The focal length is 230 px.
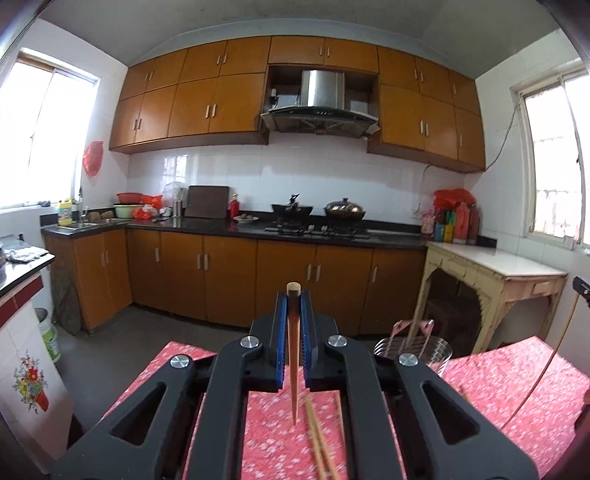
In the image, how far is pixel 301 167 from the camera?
1.831 metres

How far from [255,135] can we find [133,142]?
1130 mm

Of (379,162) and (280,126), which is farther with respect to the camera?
(379,162)

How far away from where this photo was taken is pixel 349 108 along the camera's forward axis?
172.6cm

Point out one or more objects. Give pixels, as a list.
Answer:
- red floral tablecloth (516, 373)
- wire utensil holder (423, 349)
- single chopstick (294, 354)

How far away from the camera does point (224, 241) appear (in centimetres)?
139.2

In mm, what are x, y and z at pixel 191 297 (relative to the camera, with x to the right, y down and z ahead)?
(-733, 411, 1480)

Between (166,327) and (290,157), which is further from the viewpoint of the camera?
(290,157)

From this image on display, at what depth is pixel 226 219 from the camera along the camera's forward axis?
179.5 centimetres

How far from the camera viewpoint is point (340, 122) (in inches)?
57.01

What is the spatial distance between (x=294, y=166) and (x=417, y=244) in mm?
1143

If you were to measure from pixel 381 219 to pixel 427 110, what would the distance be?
3.371 feet

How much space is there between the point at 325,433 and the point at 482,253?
1335 mm

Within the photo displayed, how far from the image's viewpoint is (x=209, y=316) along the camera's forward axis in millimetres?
1501

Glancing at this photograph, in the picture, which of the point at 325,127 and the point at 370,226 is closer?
the point at 325,127

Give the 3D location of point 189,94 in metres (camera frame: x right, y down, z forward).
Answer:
(-0.844, -1.175, 1.419)

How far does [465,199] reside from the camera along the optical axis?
155.9 centimetres

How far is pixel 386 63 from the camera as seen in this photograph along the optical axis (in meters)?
1.306
